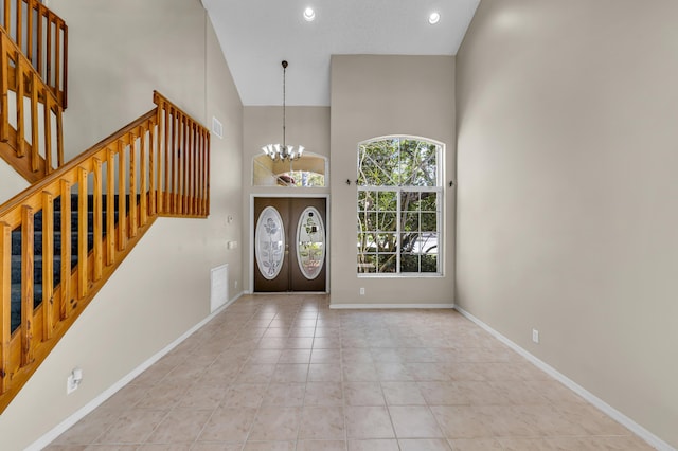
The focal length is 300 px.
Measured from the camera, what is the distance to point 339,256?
4.98 m

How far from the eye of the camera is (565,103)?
8.77 feet

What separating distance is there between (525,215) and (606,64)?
1456mm

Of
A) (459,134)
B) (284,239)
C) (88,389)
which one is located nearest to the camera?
(88,389)

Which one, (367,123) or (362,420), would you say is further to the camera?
(367,123)

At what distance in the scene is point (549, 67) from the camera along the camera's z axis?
9.41 ft

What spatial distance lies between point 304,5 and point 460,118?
289 centimetres

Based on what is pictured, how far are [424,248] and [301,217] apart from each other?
2.58 m

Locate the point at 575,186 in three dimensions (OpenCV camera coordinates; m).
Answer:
(2.03, -0.33, 2.57)

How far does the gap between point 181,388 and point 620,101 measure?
162 inches

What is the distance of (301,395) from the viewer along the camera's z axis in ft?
8.08

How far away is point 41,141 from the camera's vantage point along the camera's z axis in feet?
9.35

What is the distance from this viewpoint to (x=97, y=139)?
3355 millimetres

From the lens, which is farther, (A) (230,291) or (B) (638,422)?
(A) (230,291)

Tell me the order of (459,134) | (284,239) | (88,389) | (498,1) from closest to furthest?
(88,389) < (498,1) < (459,134) < (284,239)

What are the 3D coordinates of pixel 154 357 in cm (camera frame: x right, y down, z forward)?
(-186, 133, 301)

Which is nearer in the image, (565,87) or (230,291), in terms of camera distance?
(565,87)

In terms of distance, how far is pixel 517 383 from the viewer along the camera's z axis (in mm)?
2670

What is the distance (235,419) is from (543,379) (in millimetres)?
2691

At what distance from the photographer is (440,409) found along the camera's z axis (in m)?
2.28

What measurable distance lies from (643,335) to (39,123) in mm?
5226

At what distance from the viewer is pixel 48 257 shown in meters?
1.83

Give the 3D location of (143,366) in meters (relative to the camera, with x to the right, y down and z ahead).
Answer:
(-1.86, 1.34, 2.84)
